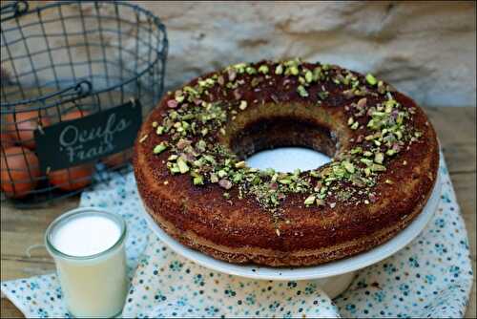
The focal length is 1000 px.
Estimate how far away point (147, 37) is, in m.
1.09
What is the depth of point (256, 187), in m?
0.80
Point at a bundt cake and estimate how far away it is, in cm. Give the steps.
Pixel: (274, 200)
Endpoints: (134, 165), (437, 159)
Apparent size = √((437 − 134)² + (165 − 159)²) = 303 px
True size ≈ 25.0 cm
Distance from the camera = focal length × true size ÷ apparent size = 1000 × 25.0 ÷ 303 = 82.5 cm
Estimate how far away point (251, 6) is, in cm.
105.0
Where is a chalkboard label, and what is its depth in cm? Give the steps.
Pixel: (88, 137)
Endpoints: (38, 155), (141, 117)
Apparent size = √((141 − 38)² + (155 − 117)²) = 110 px
True size ≈ 10.3 cm
Distance from the camera = focal length × true size ÷ apparent size = 1000 × 10.3 ÷ 110 = 93.6 cm
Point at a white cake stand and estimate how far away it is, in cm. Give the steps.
Pixel: (321, 273)
Endpoints: (170, 247), (416, 236)
Apparent size = √((416 − 170)² + (247 − 236)²) = 246 px
True size ≈ 19.7 cm
Distance from the camera = focal length × true size ÷ apparent size = 1000 × 19.7 ÷ 246 = 80.1 cm
